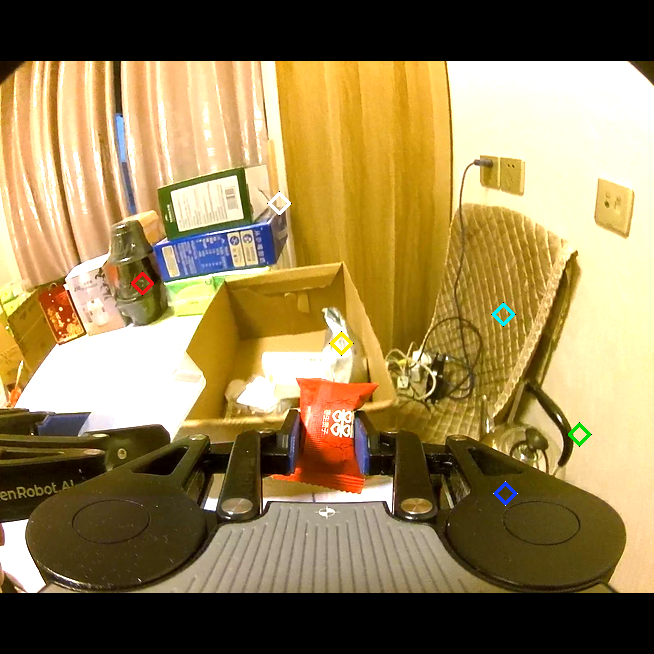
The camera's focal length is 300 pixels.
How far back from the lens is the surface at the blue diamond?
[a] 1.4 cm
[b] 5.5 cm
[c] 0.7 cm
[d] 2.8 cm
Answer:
[b]
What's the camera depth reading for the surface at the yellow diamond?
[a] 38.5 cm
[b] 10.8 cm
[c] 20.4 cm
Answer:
[a]
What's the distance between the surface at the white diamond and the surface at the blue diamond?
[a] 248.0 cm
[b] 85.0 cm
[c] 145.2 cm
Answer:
[b]
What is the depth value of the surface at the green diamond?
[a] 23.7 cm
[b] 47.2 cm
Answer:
[b]
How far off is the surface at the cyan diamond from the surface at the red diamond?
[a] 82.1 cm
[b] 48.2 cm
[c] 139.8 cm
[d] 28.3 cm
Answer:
[a]
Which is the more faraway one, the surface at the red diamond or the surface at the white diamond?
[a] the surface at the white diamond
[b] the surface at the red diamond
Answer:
[a]
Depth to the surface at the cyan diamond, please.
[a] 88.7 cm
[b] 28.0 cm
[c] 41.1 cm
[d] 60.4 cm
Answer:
[d]
